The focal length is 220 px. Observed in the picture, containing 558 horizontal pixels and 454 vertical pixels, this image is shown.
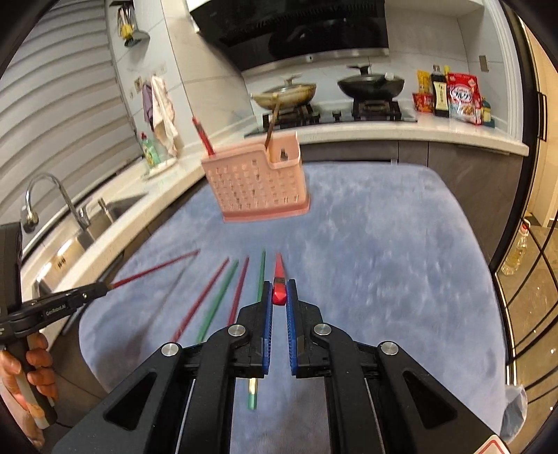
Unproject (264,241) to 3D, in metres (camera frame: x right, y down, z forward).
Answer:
(-0.027, 0.012, 0.371)

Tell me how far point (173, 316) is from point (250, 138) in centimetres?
79.2

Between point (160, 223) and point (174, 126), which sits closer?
point (160, 223)

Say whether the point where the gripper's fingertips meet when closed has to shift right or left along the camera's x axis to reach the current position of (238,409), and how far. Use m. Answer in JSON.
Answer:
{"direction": "left", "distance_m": 0.045}

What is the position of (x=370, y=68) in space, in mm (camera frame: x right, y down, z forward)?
(504, -929, 869)

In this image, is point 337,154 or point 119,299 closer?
point 119,299

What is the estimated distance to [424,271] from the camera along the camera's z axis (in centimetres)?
24.2

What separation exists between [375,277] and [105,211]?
40.37 inches

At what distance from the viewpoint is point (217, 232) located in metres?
0.430

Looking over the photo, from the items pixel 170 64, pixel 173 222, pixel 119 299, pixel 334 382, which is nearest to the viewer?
pixel 334 382

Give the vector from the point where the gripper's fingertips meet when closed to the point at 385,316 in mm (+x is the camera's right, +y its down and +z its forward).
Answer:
(119, 56, 85)

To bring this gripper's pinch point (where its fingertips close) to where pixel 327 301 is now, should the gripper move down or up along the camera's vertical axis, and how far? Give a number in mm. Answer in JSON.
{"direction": "down", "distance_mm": 45}

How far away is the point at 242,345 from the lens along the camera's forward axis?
7.0 centimetres

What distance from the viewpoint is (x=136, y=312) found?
296mm

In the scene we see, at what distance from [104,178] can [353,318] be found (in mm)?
1220

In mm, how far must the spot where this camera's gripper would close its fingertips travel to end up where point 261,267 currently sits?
197

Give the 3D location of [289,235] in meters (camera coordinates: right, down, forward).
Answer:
(0.015, 0.002, 0.368)

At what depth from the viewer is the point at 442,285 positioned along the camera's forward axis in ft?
0.711

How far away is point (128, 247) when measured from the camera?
0.469 m

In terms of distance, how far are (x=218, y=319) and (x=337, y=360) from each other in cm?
24.1

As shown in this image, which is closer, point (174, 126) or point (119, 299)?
point (119, 299)

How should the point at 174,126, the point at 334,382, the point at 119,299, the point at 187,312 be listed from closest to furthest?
the point at 334,382 → the point at 187,312 → the point at 119,299 → the point at 174,126

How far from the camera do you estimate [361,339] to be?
0.663ft

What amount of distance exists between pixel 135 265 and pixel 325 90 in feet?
4.155

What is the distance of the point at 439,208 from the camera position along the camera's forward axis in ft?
1.064

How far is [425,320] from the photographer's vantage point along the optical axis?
0.629ft
